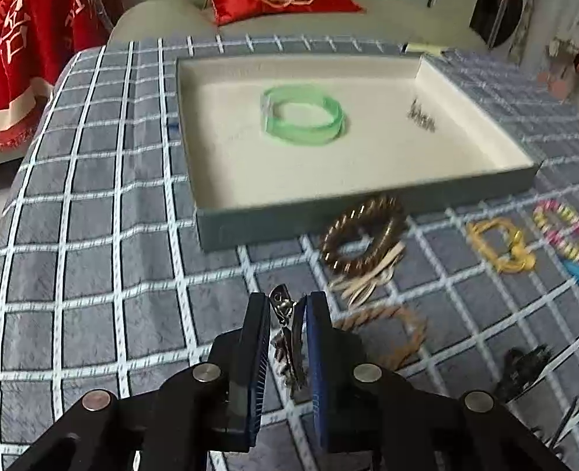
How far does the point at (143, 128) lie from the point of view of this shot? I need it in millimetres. 283 millimetres
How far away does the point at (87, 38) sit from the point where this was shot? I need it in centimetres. 64.1 centimetres
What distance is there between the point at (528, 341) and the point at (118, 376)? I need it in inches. 9.5 inches
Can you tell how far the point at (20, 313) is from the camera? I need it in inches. 6.5 inches
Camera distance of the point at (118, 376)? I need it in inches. 6.2 inches
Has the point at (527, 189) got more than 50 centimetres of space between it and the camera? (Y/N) N
